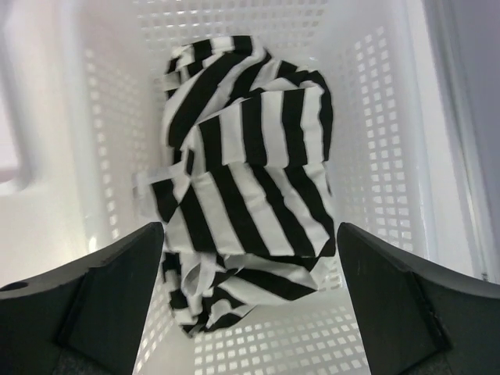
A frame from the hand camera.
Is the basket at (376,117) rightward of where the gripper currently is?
Yes.
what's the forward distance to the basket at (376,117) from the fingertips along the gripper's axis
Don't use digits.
Six inches.
